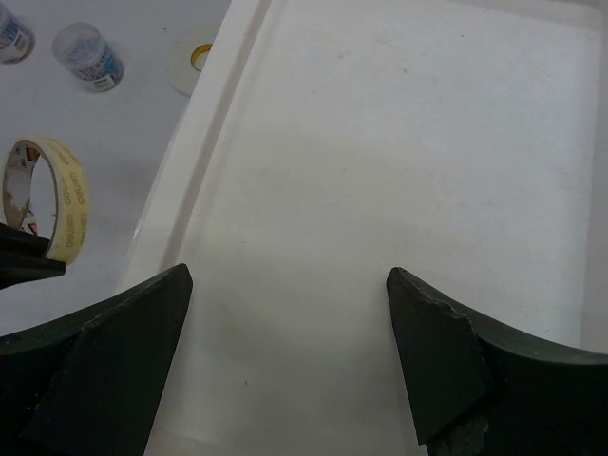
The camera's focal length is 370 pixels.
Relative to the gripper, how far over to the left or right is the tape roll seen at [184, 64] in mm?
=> 149 mm left.
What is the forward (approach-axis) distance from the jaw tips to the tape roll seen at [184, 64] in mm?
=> 384 mm.
